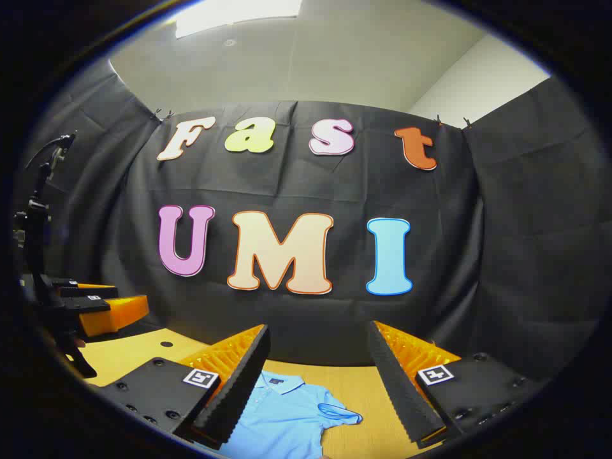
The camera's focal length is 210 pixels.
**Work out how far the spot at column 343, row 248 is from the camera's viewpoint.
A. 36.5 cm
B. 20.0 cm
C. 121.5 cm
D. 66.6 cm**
D

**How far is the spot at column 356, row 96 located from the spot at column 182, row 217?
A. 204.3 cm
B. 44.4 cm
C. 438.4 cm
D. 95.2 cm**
A

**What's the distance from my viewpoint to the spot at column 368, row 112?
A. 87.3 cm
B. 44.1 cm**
A

